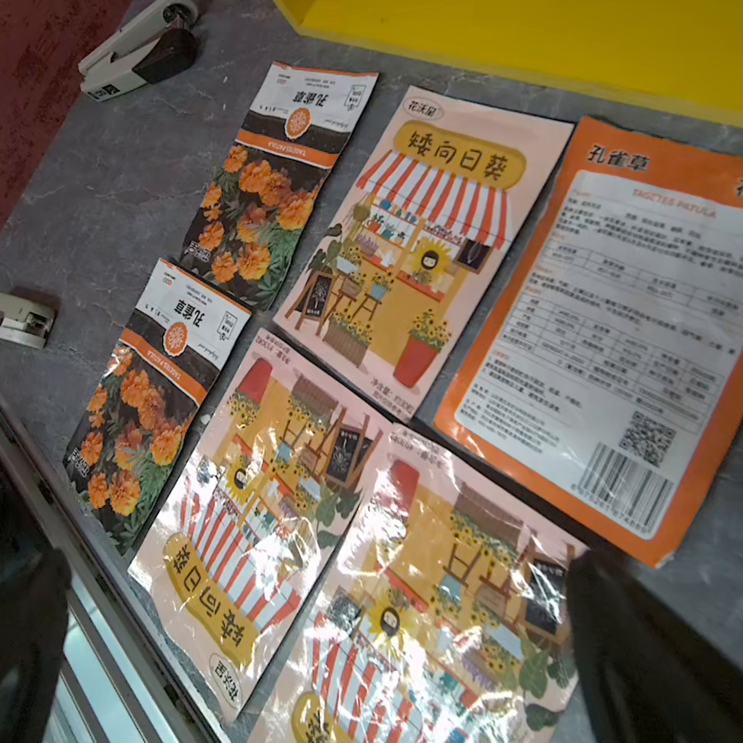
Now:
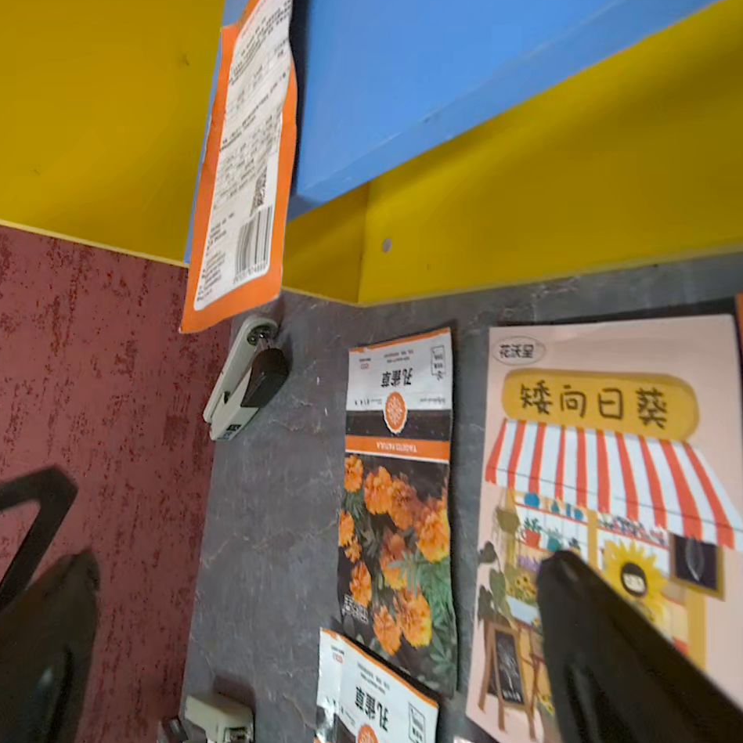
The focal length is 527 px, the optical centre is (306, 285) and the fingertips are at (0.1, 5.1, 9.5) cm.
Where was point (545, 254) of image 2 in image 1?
[479, 48]
